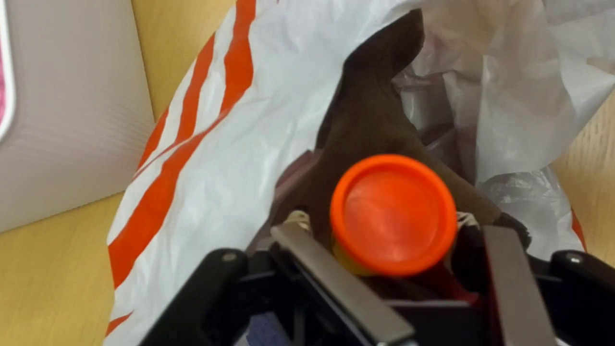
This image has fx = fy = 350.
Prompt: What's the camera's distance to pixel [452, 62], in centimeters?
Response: 25.0

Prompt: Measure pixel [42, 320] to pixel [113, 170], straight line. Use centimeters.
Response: 17.7

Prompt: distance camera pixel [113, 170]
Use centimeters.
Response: 29.9

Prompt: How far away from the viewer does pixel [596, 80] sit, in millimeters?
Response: 162

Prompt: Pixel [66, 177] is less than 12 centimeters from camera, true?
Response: no

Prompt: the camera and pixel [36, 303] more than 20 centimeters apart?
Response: yes

